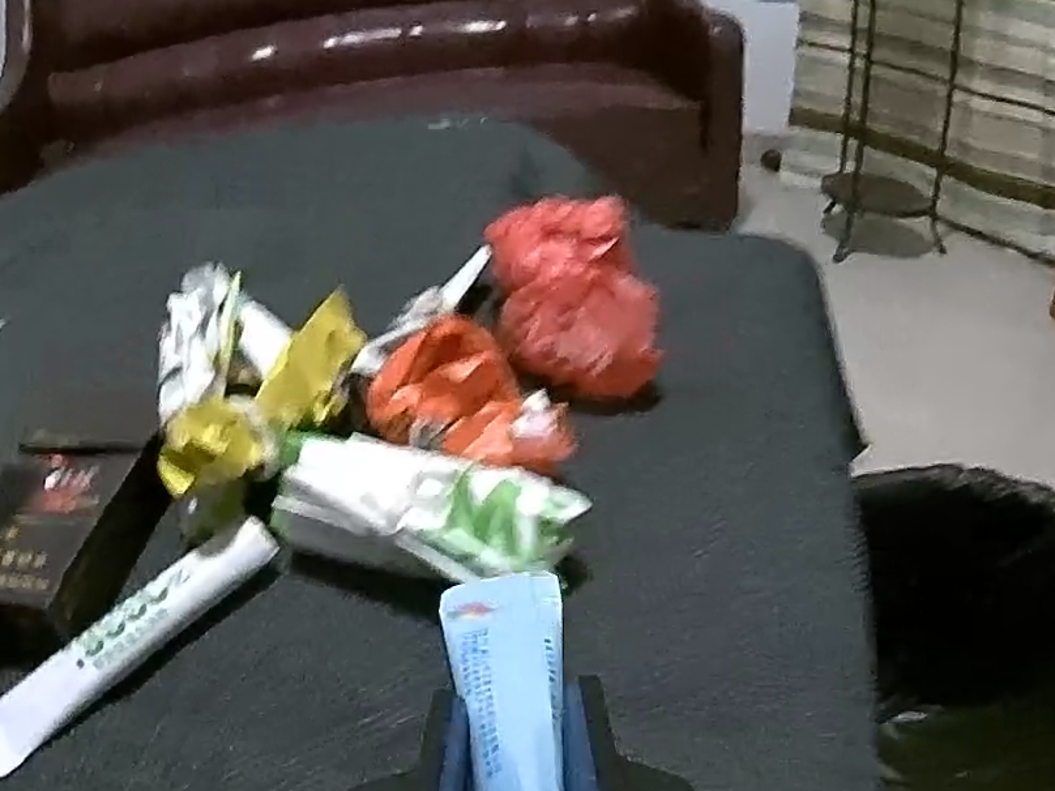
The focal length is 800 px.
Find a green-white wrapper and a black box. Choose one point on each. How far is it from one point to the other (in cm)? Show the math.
Green-white wrapper: pixel (431, 521), depth ≈ 16.7 cm
Black box: pixel (52, 541), depth ≈ 17.3 cm
Gap across the image ≈ 9.6 cm
Depth gap = 17.3 − 16.7 = 0.6 cm
Straight-line distance = √(gap across the image² + depth gap²) = √(9.6² + 0.6²) = 9.6 cm
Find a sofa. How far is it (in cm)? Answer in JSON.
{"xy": [359, 18], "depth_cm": 178.2}
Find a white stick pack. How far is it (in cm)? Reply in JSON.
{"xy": [131, 638], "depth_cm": 16.4}
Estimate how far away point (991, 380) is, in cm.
129.1
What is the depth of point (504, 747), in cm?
10.9
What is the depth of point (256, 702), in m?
0.167
